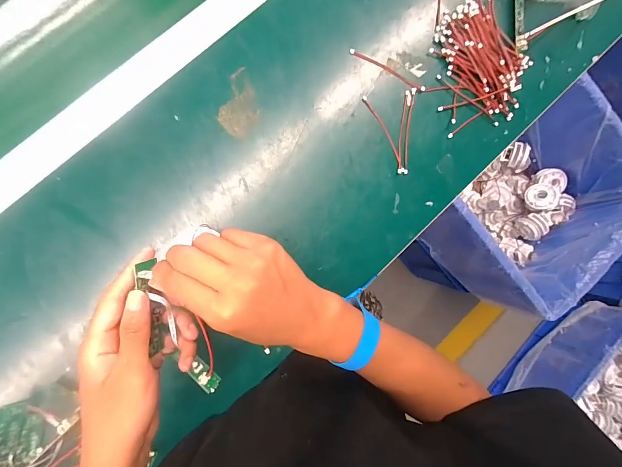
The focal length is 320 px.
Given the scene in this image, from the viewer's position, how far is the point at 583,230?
762 mm

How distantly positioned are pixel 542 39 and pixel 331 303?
0.483 m

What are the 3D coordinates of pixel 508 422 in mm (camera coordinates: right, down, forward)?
(160, 153, 260)

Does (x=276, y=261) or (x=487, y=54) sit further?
(x=487, y=54)

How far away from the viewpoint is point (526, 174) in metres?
0.867

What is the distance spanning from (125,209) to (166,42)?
7.64 inches

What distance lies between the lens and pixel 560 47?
0.451m

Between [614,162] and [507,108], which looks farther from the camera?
[614,162]

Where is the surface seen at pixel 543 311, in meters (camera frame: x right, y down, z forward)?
(0.464, 0.155, 0.639)

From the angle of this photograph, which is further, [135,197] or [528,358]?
[528,358]

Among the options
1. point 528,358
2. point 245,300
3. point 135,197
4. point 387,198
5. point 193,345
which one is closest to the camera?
point 245,300

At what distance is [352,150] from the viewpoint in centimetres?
40.0

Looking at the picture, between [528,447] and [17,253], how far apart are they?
0.503m

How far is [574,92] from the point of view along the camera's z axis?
679 millimetres

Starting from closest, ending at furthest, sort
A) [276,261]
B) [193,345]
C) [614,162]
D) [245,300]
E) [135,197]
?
1. [245,300]
2. [276,261]
3. [193,345]
4. [135,197]
5. [614,162]

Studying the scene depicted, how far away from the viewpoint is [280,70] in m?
0.389

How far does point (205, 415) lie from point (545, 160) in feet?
3.138

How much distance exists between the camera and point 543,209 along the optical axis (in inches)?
31.41

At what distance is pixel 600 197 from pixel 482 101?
0.602 metres

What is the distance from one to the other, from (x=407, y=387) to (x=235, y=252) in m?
0.208

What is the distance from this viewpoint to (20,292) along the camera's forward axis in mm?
342

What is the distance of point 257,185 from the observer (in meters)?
0.385

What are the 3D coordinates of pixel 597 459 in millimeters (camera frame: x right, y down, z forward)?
(208, 164, 233)
